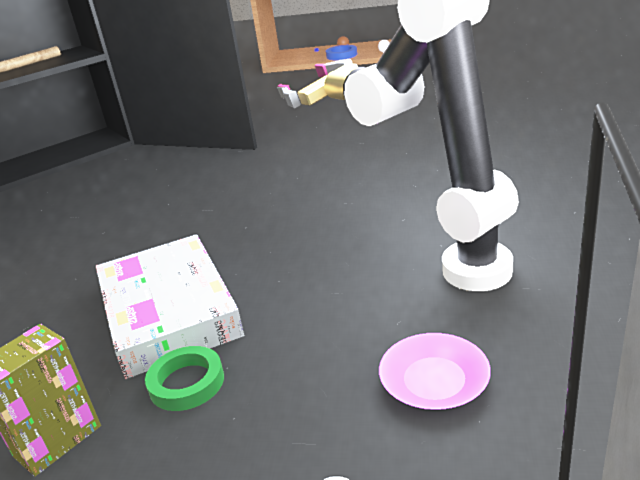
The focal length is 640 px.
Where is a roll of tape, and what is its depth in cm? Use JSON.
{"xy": [189, 393], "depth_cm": 88.6}
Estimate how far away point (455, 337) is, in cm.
92.0
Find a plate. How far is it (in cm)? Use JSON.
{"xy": [434, 371], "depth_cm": 89.1}
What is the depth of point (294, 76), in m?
2.225
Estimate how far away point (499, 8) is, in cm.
270.4
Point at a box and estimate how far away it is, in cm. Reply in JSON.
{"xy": [166, 303], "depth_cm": 102.8}
